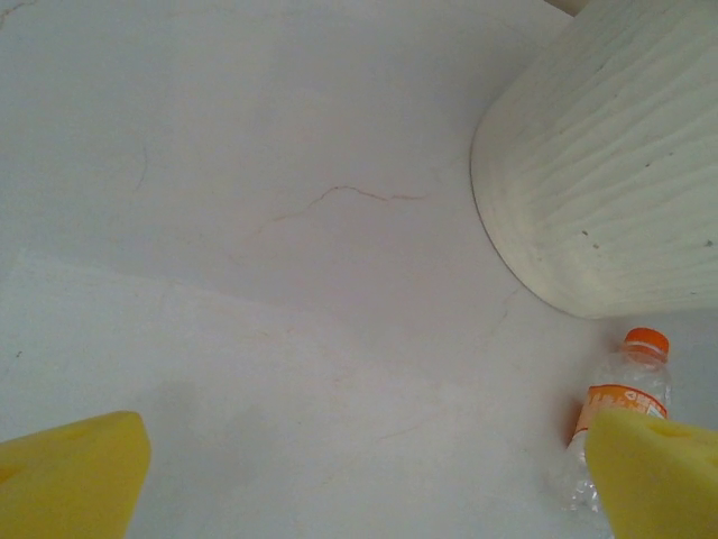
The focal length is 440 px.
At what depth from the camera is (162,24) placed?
287mm

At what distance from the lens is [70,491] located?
7.2 centimetres

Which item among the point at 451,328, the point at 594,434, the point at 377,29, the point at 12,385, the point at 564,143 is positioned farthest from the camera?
the point at 377,29

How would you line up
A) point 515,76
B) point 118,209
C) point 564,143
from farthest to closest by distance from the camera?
point 515,76 > point 564,143 > point 118,209

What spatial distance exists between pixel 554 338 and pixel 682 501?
29.7 cm

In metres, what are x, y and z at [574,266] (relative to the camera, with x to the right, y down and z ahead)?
(0.151, -0.001, 0.308)

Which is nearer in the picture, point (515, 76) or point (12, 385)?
point (12, 385)

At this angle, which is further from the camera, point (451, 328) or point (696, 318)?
point (696, 318)

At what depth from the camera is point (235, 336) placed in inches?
9.95

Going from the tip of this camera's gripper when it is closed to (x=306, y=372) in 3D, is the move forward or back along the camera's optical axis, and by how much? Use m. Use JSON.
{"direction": "forward", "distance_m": 0.170}

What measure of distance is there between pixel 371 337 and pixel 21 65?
0.257 m

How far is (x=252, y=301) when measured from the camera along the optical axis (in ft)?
0.860

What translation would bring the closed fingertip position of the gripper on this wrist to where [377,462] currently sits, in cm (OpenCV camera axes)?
(0.9, 8.1, 17.1)

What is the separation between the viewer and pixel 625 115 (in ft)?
0.787

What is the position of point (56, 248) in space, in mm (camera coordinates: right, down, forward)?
(-160, -11, 230)

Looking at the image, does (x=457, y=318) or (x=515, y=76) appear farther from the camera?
(x=515, y=76)

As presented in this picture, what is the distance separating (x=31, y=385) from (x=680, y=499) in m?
0.253

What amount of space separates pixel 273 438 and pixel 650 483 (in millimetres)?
206

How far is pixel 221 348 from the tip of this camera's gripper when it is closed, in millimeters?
175

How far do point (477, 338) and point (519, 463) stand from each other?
0.089m

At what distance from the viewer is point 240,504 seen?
23.1 cm

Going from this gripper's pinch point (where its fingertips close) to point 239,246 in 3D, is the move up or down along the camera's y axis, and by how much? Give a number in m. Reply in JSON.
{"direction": "up", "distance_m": 0.048}

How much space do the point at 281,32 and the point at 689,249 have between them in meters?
0.302

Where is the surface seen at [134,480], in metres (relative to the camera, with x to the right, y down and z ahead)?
(-0.047, 0.044, 0.090)

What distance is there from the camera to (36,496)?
2.55 inches

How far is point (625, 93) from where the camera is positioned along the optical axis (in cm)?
23.8

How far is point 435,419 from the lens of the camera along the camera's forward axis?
0.287m
